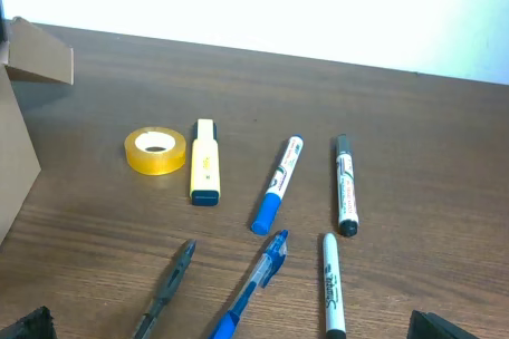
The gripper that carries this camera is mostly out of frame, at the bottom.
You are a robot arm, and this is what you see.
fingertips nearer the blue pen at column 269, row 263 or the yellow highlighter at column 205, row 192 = blue pen
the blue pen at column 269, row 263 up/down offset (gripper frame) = down by 8.6 cm
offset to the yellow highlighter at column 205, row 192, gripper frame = left by 2.7 cm; down by 5.3 cm; forward by 21.1 cm
